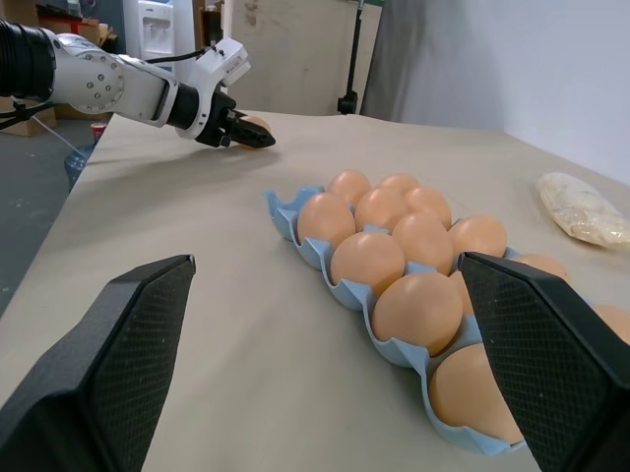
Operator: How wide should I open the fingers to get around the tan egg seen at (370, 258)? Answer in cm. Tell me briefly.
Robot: Something like 4.3 centimetres.
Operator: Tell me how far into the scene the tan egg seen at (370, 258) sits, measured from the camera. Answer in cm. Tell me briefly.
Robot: Approximately 22.8 centimetres.
